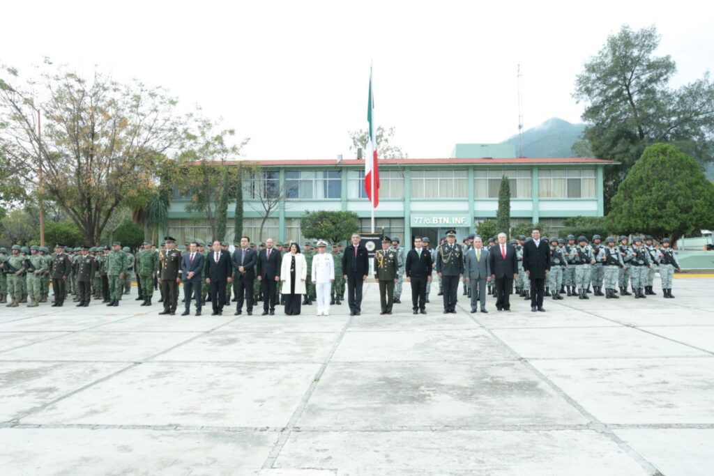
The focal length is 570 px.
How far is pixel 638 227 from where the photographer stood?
35812 millimetres

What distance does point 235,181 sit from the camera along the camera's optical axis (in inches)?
1566

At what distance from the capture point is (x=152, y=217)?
41594mm

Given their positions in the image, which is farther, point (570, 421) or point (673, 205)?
point (673, 205)

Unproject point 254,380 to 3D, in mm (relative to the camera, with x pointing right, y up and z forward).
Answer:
(-1145, -1583, 6398)

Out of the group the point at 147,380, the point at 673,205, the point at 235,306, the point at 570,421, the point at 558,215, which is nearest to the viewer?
the point at 570,421

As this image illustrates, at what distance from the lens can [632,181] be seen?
36.9m

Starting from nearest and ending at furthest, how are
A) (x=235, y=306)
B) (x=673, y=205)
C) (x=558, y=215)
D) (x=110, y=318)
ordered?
(x=110, y=318) → (x=235, y=306) → (x=673, y=205) → (x=558, y=215)

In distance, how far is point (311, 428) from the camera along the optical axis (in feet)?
15.2

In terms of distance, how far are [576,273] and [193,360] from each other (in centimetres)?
1204

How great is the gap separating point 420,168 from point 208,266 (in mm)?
30643

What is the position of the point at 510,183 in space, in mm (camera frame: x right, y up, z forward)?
(11242, 3977, 42031)

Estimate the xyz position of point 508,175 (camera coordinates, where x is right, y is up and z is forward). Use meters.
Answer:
(11.11, 4.60, 42.12)

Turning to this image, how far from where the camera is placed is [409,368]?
22.7 feet

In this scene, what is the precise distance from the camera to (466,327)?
34.0 feet

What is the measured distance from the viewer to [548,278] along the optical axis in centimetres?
1652

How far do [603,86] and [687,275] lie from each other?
81.1 ft

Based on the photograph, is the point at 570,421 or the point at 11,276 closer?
the point at 570,421

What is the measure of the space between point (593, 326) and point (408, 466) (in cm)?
735

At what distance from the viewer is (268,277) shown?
13.4 meters

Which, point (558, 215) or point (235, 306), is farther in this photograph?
point (558, 215)

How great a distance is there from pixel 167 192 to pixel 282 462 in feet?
83.0

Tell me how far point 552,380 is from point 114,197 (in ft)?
72.3
